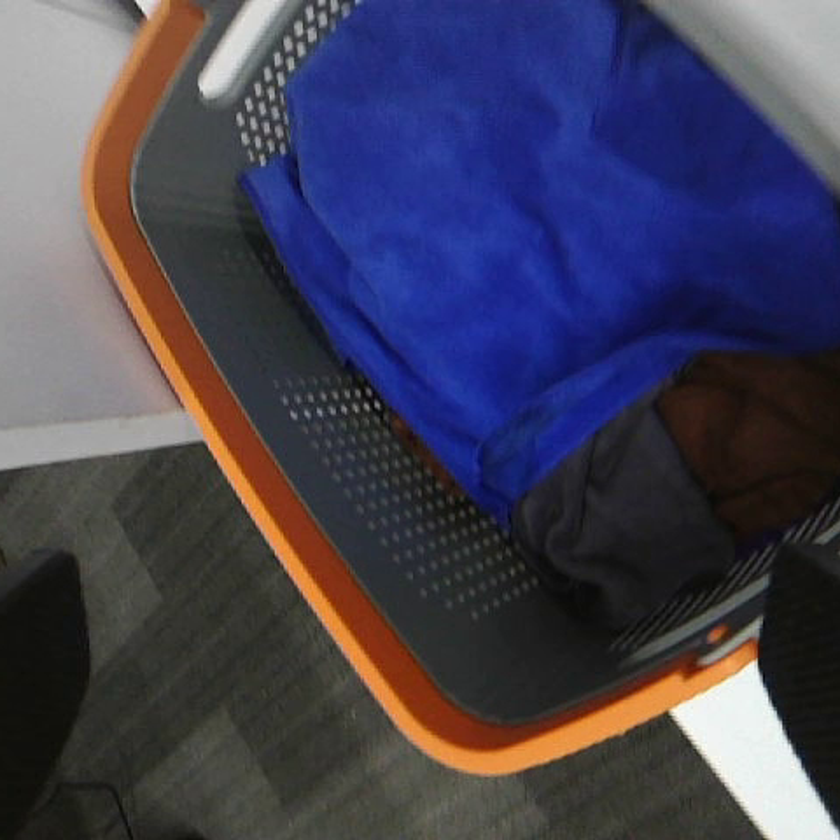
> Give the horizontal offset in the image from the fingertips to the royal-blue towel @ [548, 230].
Right 63 mm
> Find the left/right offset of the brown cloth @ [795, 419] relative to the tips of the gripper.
Right 165 mm
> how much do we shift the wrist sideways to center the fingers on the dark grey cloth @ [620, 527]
Right 94 mm
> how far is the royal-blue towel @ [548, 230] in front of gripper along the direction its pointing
302 mm
